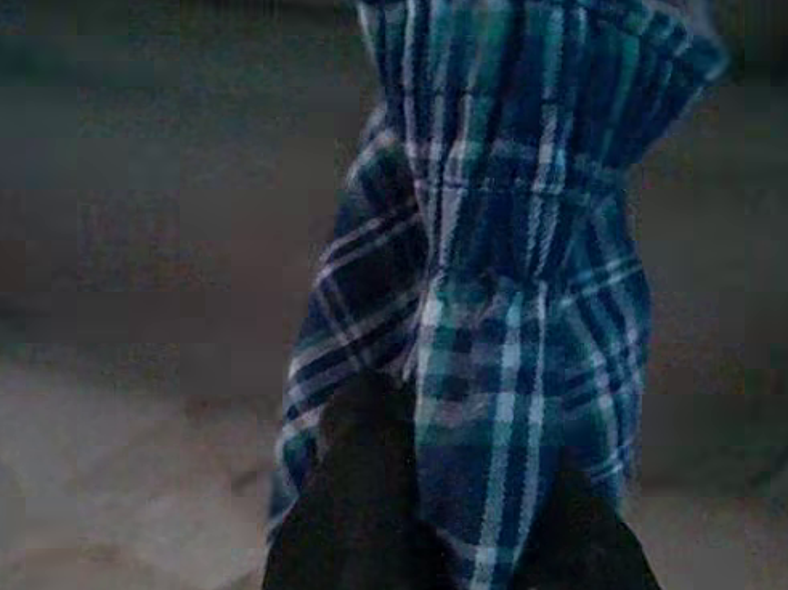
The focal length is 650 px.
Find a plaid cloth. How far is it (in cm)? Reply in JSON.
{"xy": [483, 279], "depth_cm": 6.5}
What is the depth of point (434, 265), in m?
0.067
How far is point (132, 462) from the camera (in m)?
0.863
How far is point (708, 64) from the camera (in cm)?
6.8
